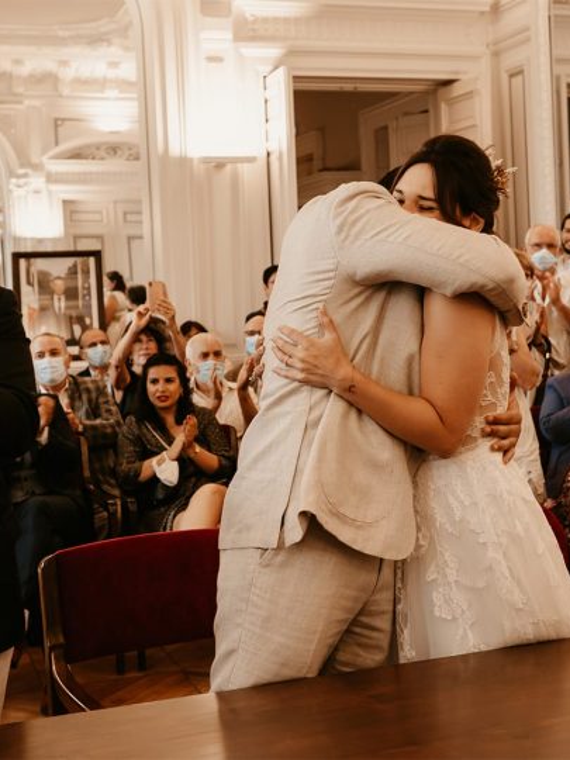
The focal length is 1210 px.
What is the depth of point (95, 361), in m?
5.879
